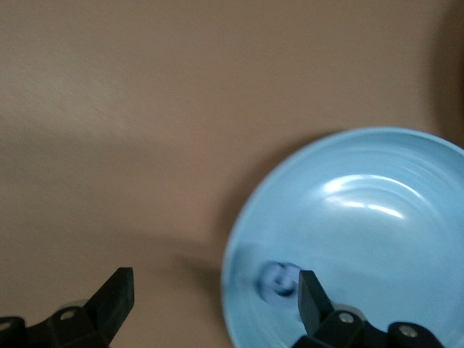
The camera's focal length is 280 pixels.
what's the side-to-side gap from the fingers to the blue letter Right by 1.6 inches.
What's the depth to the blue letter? 7.6 inches.
